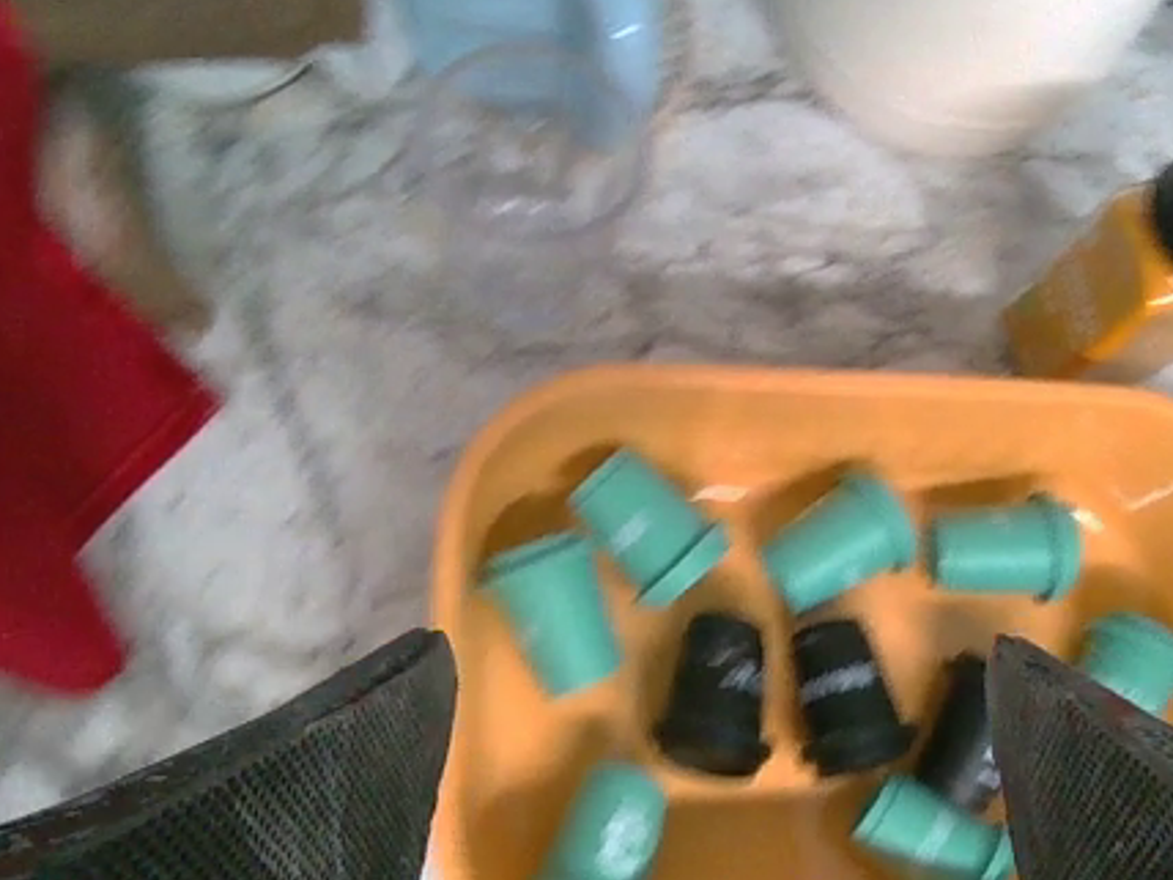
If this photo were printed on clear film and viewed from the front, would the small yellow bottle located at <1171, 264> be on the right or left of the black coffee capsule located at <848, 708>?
Right

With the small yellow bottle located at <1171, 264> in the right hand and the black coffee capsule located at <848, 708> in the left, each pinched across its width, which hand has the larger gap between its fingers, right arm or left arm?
Right arm

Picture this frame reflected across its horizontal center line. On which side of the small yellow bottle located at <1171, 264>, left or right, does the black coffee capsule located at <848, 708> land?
Left

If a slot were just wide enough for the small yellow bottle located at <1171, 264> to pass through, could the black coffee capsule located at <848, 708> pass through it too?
Yes

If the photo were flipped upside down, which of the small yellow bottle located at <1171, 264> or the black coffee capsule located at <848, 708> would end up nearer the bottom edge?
The small yellow bottle

